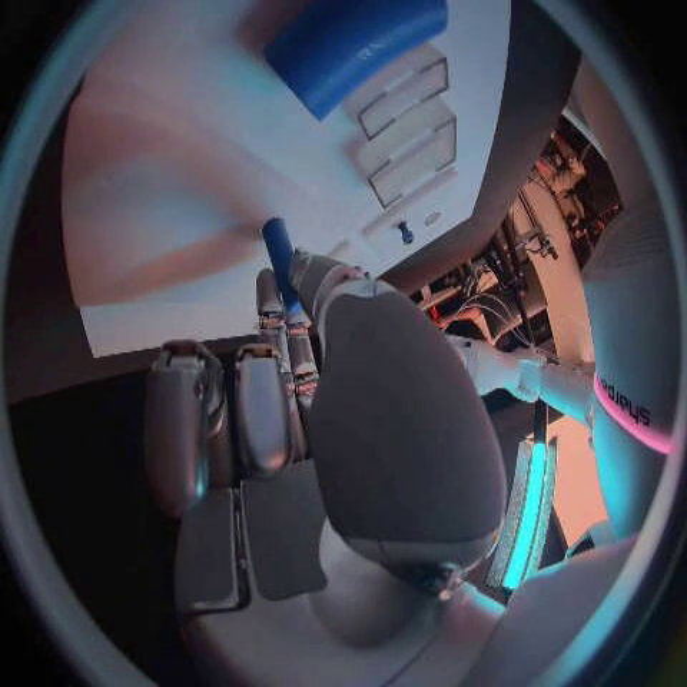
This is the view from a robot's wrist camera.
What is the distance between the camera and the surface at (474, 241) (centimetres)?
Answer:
40.3 centimetres
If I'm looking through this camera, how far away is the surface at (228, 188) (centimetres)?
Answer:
8.5 centimetres
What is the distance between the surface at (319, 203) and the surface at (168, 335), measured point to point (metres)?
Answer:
0.194 metres
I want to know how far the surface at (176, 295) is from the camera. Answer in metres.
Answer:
0.129 metres
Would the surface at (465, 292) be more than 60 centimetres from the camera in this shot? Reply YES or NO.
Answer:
YES
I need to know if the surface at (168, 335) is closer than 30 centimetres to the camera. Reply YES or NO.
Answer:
YES
